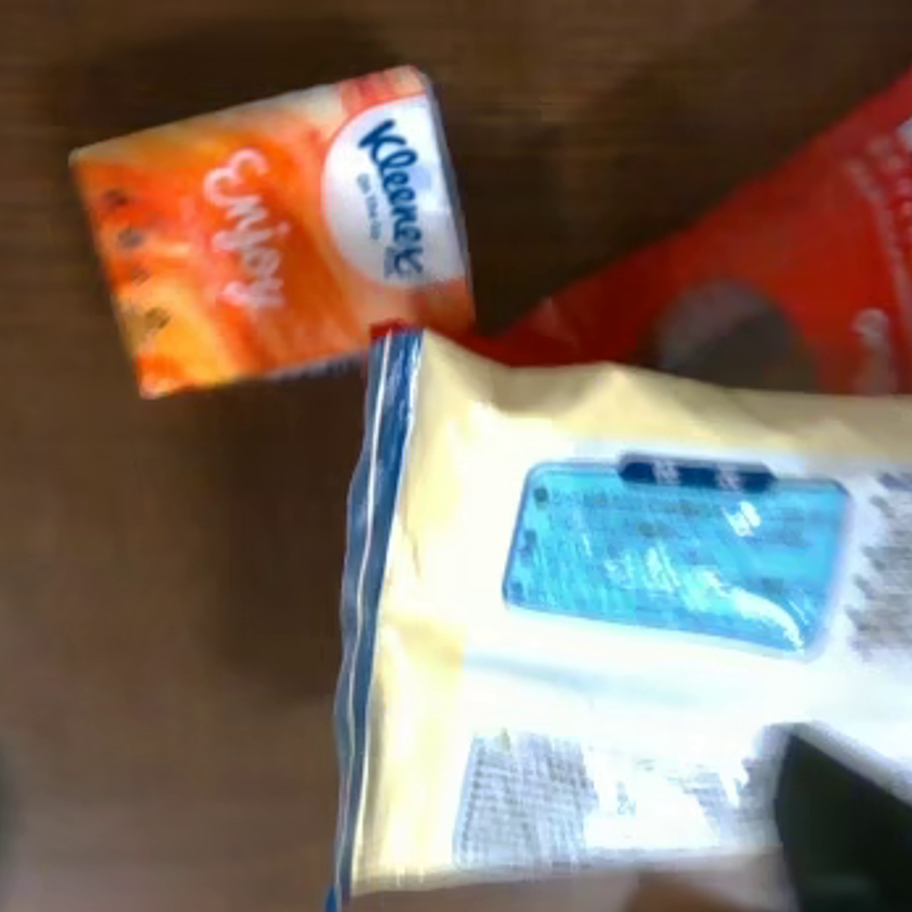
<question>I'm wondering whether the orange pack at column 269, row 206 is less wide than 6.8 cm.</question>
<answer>yes</answer>
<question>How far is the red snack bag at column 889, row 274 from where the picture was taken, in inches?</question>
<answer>6.7</answer>
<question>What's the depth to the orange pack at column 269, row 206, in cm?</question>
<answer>17.4</answer>
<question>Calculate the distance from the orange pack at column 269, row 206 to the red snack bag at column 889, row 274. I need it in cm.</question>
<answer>12.6</answer>
